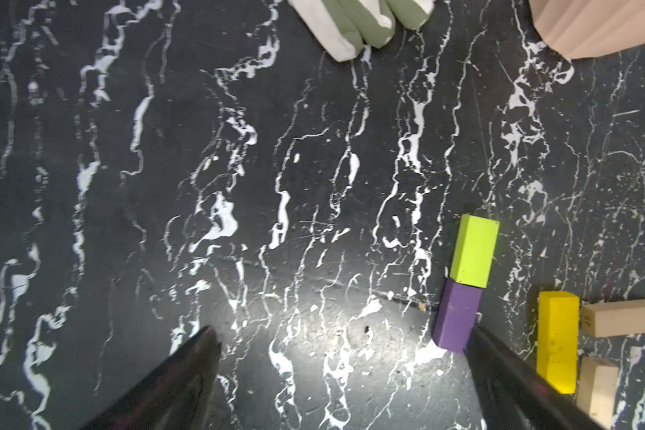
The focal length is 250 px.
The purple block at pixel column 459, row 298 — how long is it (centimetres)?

5.9 centimetres end to end.

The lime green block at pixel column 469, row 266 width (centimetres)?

I'd say 3.4 centimetres.

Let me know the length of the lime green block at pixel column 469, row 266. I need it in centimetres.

It's 6.0 centimetres long.

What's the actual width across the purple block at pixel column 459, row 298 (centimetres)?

Maybe 3.3 centimetres.

